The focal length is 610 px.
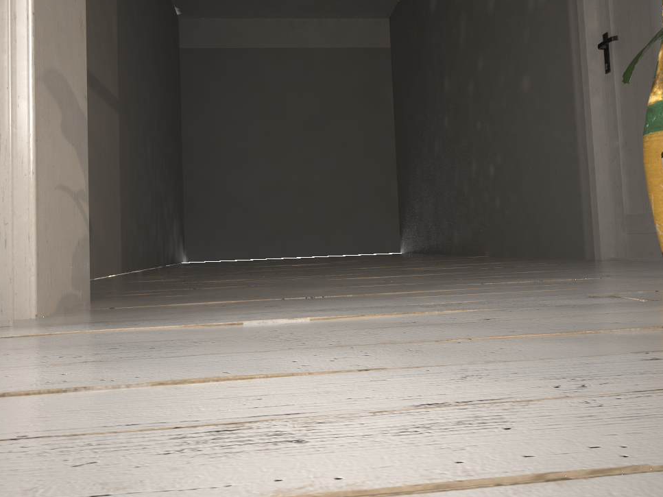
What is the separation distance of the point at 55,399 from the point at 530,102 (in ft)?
11.9

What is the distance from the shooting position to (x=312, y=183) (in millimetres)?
7480

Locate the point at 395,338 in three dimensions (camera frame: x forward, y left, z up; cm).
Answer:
(87, -9, -13)

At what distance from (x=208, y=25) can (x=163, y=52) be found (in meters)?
1.51

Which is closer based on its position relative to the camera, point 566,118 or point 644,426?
point 644,426

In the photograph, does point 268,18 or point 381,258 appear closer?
point 381,258

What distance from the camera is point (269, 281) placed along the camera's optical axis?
2461mm

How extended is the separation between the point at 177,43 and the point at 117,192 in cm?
382

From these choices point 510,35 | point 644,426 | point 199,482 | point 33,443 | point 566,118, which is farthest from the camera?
point 510,35

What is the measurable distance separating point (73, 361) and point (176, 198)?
6.13m

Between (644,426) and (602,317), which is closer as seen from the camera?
(644,426)

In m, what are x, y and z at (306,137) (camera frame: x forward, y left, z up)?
(7.47, 0.31, 1.38)

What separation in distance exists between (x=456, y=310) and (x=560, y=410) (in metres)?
0.69

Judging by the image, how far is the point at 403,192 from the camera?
726 cm

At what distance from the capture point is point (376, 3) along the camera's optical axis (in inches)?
279

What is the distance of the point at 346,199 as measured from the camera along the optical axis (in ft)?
24.7

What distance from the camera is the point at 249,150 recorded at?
7395 millimetres

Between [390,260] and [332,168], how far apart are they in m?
3.17

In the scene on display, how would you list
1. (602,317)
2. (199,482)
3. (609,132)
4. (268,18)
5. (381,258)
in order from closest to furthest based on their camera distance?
1. (199,482)
2. (602,317)
3. (609,132)
4. (381,258)
5. (268,18)

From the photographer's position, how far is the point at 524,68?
3781mm

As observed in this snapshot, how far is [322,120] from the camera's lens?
7492 millimetres

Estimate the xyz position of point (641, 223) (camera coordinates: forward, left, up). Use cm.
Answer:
(290, -149, 12)

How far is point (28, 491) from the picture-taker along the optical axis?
0.36 m
